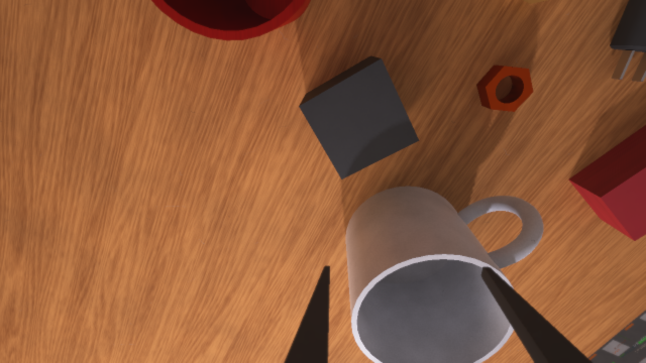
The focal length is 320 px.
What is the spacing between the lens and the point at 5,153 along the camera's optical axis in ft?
0.761

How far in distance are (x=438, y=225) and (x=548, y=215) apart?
0.120 m

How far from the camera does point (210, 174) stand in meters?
0.234

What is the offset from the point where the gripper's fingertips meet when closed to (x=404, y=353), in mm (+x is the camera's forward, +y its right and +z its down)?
(98, 25, 81)

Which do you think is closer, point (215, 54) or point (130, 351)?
point (215, 54)

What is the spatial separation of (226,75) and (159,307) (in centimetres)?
22.0

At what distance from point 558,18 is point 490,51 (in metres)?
0.041

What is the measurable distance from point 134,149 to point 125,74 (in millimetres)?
52

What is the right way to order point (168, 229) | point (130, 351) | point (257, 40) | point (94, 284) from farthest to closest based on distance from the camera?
point (130, 351), point (94, 284), point (168, 229), point (257, 40)

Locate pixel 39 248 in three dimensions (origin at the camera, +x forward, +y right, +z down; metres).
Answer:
(0.265, -0.239, 0.056)

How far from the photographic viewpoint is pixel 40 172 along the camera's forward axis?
23.7 cm

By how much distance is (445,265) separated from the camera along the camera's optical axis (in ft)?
0.837

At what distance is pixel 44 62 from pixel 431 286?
316 mm

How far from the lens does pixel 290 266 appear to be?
0.266m

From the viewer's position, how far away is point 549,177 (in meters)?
0.228

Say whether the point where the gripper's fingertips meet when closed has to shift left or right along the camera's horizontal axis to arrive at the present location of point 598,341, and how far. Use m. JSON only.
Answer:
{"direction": "right", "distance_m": 0.226}

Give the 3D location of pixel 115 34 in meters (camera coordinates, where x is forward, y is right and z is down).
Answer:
(0.198, -0.131, -0.092)

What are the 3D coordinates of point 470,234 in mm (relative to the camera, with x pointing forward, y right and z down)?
(188, 88, 32)

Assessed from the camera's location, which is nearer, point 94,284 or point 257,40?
point 257,40

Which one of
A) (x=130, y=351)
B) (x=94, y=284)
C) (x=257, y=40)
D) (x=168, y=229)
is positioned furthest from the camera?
(x=130, y=351)

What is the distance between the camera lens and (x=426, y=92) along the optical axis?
20.7 centimetres

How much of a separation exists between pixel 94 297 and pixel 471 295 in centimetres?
31.7

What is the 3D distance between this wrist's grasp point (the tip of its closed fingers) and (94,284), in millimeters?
294

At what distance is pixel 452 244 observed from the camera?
0.544 ft

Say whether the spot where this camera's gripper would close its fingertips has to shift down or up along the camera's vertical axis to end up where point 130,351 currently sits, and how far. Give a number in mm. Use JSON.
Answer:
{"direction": "down", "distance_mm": 140}

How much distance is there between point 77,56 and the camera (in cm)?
20.4

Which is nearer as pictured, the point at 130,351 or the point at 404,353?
the point at 404,353
